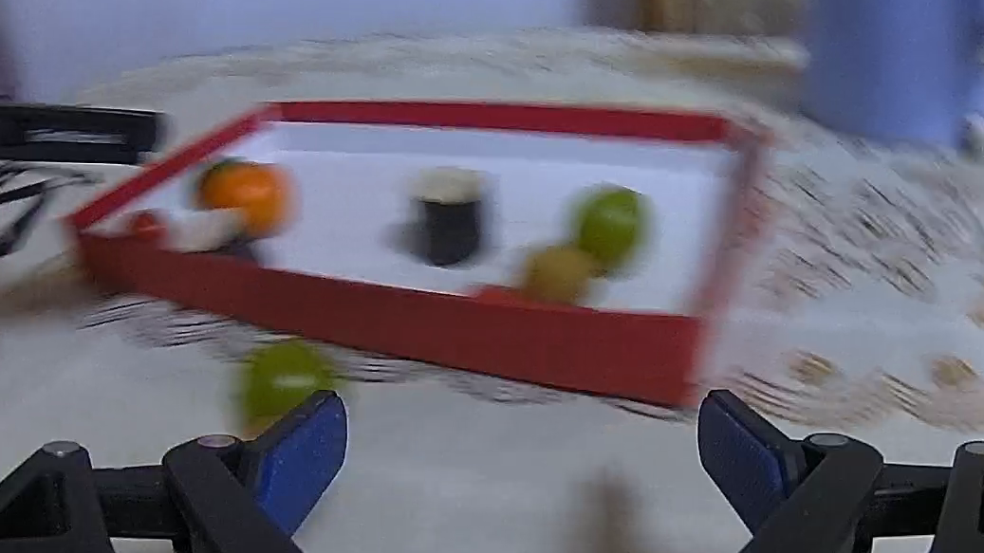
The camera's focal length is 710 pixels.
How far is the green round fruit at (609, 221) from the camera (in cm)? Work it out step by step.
Physical span ≈ 2.9 cm
Edges: (585, 197), (637, 248)
Span in the image = √((637 - 585)² + (248 - 197)²) = 73 px
Distance = focal length × physical span / span in the image = 710 × 2.9 / 73 = 28.2 cm
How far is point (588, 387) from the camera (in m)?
0.229
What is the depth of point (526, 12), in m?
1.050
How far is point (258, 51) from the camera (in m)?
0.809
